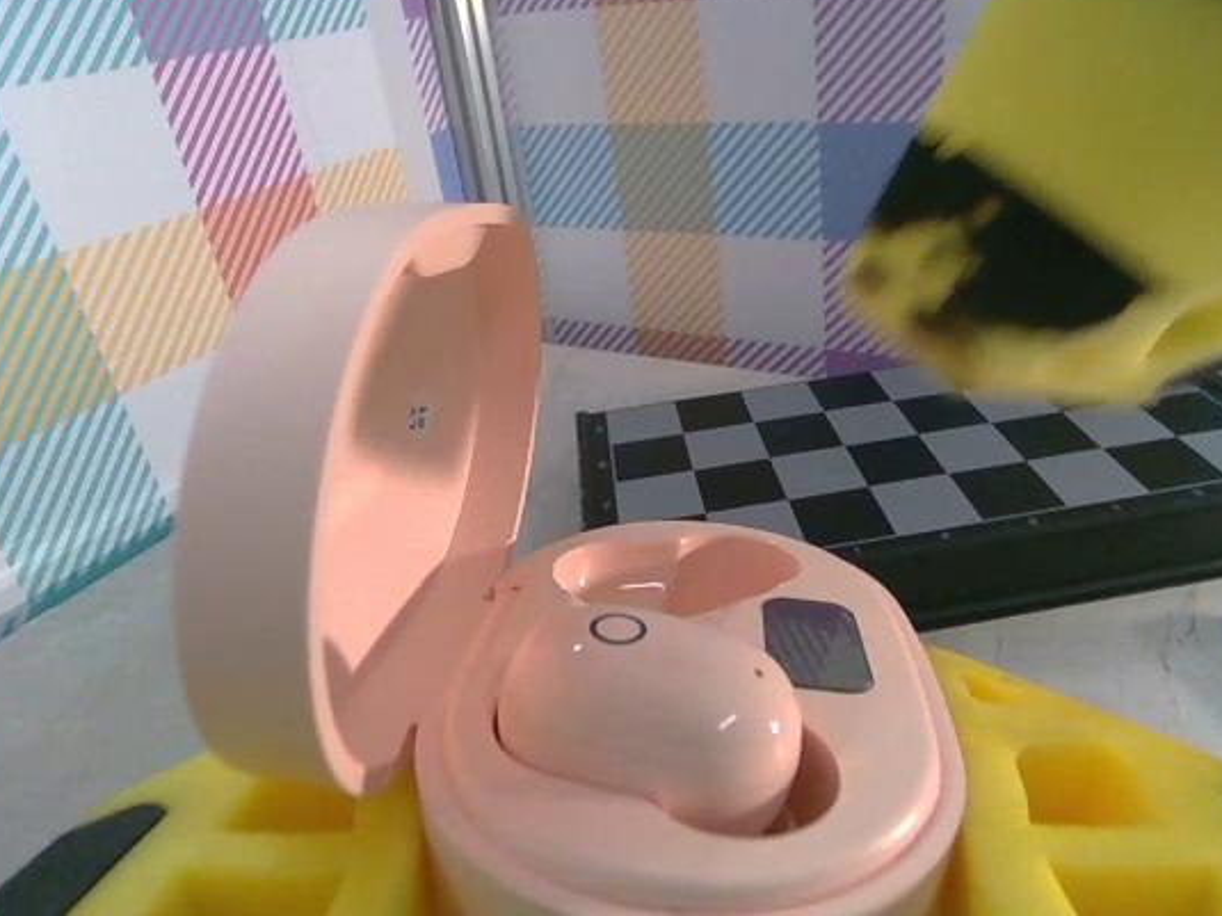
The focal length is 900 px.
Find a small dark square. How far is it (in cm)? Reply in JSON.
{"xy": [656, 458], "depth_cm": 47.4}
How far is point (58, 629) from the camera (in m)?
0.46
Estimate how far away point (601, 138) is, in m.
0.72
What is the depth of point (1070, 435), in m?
0.45
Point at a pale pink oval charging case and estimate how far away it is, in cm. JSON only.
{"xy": [357, 608], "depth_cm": 7.2}
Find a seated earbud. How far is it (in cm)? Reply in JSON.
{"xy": [645, 704], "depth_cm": 5.9}
